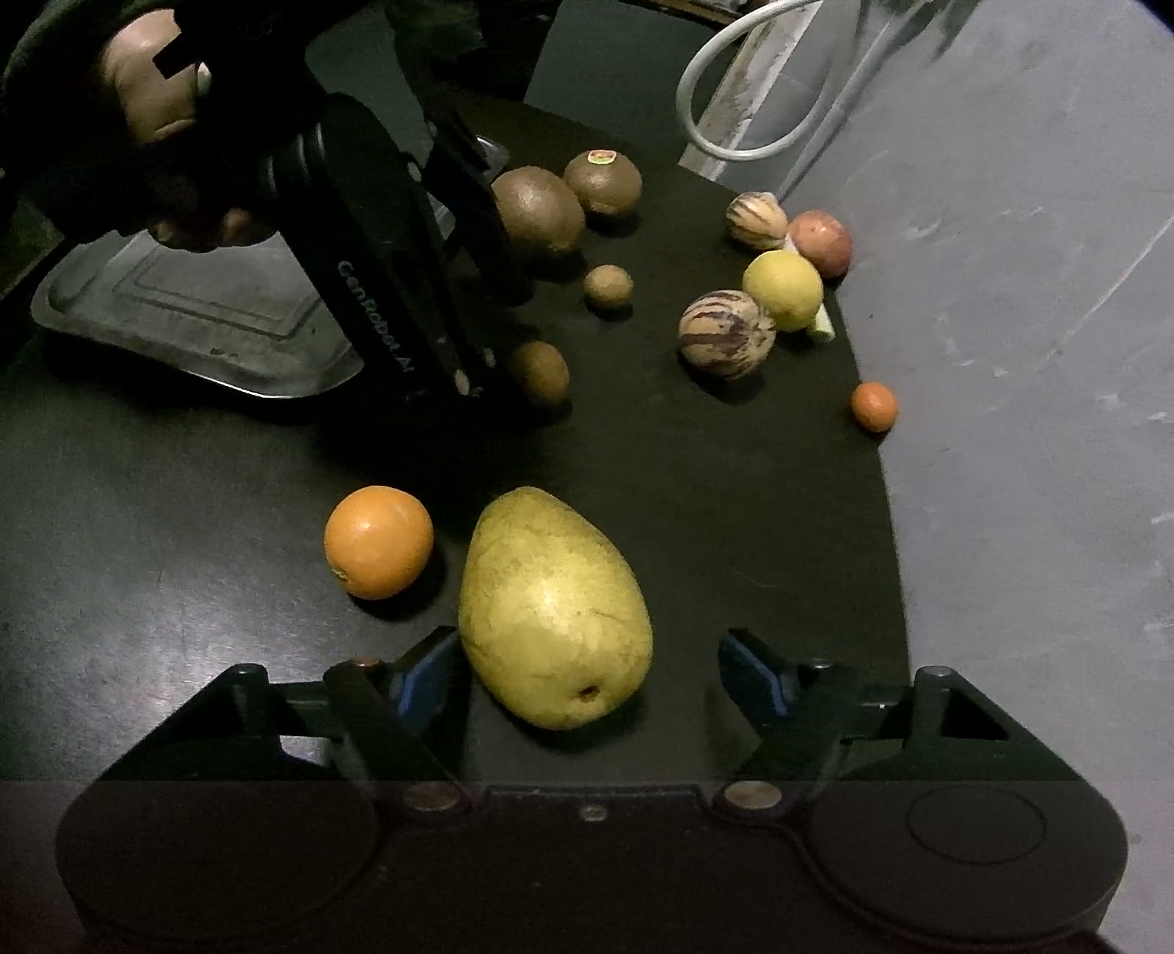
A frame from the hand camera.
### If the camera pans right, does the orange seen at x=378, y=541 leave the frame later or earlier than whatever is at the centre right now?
Earlier

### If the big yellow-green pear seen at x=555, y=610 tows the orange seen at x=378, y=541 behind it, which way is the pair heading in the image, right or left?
Right

